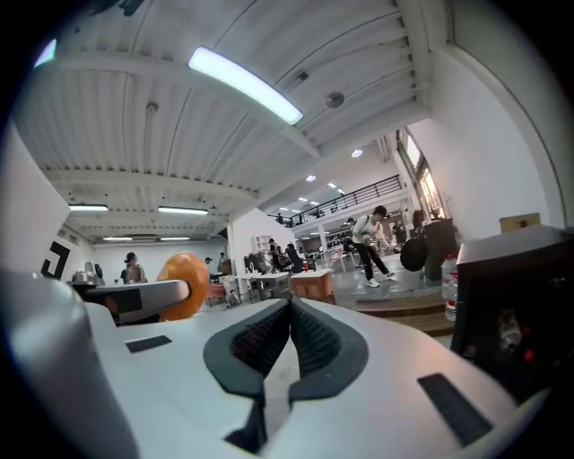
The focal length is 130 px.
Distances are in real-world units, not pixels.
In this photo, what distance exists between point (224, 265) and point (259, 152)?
4.066 m

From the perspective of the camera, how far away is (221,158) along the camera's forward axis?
6.739 feet

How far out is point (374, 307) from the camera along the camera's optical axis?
5.570ft

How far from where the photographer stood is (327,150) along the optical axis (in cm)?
228.3

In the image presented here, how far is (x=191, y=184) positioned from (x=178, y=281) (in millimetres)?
3035

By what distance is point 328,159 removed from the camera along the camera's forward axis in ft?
7.765

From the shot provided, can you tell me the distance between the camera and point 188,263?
0.149 meters

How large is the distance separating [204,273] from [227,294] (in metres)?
4.560

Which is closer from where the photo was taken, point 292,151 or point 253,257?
point 292,151

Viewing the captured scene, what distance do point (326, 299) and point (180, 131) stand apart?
3417 millimetres

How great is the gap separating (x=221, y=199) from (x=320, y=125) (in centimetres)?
287.6

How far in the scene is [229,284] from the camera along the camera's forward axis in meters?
3.977

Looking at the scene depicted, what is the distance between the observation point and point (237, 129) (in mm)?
1589

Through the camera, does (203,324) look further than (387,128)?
No

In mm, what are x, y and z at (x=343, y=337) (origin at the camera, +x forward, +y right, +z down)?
(55, 27, 53)

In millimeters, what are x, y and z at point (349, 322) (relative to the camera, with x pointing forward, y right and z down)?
(66, 35, 52)

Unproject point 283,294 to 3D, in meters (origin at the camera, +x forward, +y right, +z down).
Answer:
(3.187, -0.129, 1.557)

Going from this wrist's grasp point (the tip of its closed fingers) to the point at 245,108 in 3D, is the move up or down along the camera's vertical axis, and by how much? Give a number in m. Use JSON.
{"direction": "up", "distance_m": 1.485}

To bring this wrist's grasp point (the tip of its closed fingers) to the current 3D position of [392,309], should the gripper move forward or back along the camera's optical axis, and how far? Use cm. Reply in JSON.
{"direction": "forward", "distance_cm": 133.4}

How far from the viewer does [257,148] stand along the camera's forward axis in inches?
81.43

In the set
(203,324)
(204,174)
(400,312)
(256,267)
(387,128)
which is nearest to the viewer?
(203,324)

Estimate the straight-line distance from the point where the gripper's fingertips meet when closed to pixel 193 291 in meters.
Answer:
0.115

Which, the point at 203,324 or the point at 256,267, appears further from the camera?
the point at 256,267

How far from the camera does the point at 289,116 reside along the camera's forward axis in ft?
4.163

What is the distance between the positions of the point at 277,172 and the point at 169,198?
8.637 feet

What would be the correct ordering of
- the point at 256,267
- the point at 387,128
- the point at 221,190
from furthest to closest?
the point at 256,267 > the point at 221,190 > the point at 387,128

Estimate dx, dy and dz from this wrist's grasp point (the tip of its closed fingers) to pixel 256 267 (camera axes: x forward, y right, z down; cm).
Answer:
(382.6, -97.8, 102.6)
